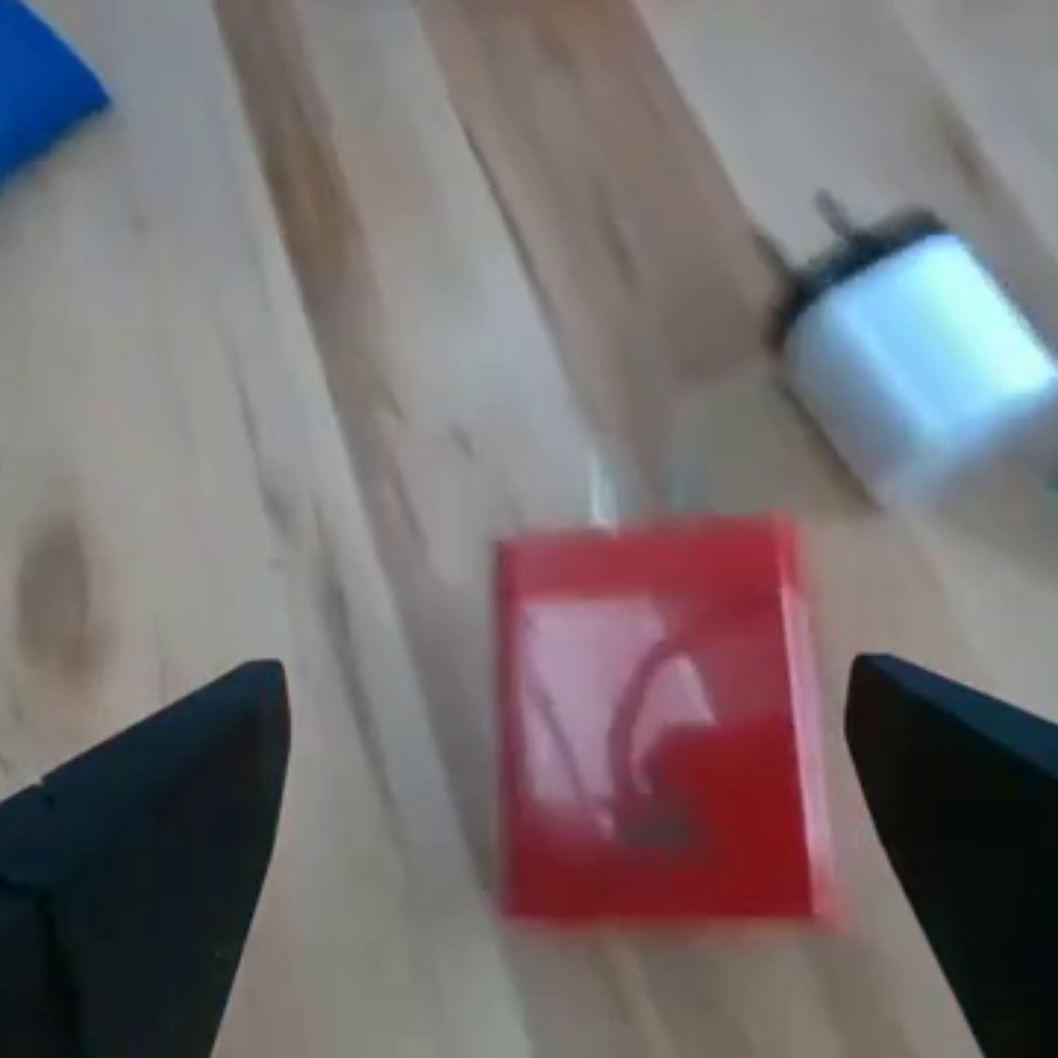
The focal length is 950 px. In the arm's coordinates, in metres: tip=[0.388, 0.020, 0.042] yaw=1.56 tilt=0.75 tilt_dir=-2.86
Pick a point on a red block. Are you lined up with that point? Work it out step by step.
Red block: at (659, 715)
Going straight down, the gripper lands at: (621, 727)
Gap right in the picture ≈ 0.005 m
Gap up in the picture ≈ 0.002 m
Picture right, in the arm's axes = (cos(yaw), sin(yaw)) = (cos(1.56), sin(1.56)) = (0.011, 1.000)
Picture up, in the arm's axes = (-sin(yaw), cos(yaw)) = (-1.000, 0.011)
Move = gap right × picture right + gap up × picture up = 0.005 × (0.011, 1.000) + 0.002 × (-1.000, 0.011) = (-0.002, 0.005) m
Goal = tip + move = (0.388, 0.020) + (-0.002, 0.005) = (0.386, 0.025) m
Distance to move = √((-0.002)² + 0.005²) = 0.005 m
Lined up (within 0.02 m)? 0.005 < 0.02, so yes
